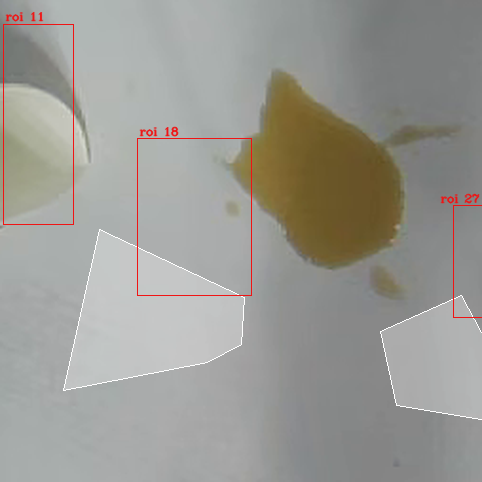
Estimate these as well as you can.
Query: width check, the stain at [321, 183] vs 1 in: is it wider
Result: Yes.
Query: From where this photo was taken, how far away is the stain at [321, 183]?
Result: Roughly 11.4 in.
